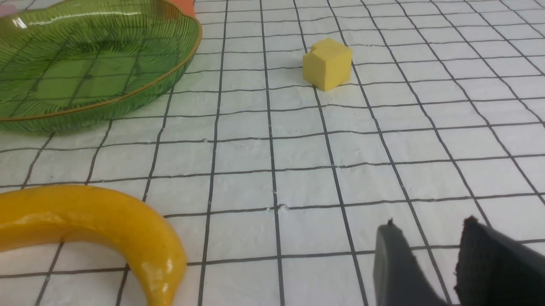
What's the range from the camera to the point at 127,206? around 24.3 cm
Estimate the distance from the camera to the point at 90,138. around 34.7 cm
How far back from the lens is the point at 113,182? around 30.8 cm
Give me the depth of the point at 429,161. around 31.8 cm
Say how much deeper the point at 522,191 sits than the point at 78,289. around 5.1 cm
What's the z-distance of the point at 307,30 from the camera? around 49.7 cm
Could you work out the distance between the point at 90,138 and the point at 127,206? around 13.6 cm
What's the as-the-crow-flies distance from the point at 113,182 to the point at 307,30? around 31.3 cm
